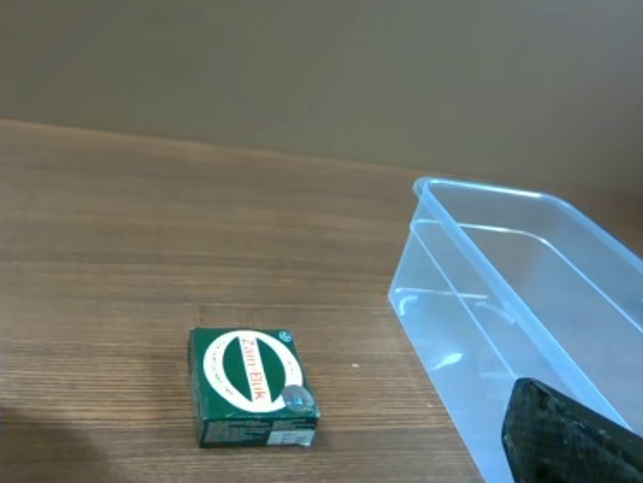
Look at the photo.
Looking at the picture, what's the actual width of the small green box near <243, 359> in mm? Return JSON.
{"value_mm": 61}
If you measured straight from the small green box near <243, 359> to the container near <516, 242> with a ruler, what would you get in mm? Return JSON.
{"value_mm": 248}
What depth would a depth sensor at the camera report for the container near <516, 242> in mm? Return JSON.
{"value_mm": 429}
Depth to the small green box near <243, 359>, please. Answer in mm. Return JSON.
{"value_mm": 311}
